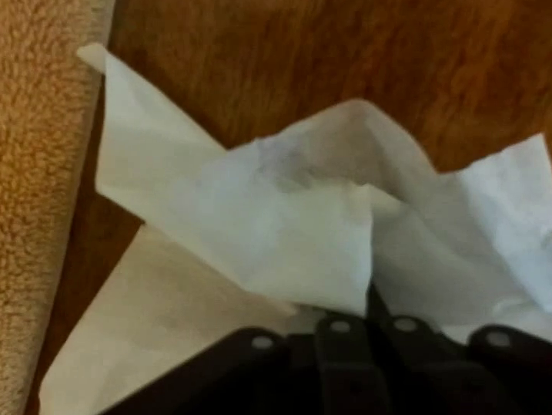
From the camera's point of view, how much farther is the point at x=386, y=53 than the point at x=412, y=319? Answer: It's 0.026 m farther away.
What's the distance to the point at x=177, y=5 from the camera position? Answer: Roughly 0.157 m from the viewpoint.
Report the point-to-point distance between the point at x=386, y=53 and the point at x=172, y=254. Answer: Approximately 0.084 m.
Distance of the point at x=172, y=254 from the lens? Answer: 0.171 m.
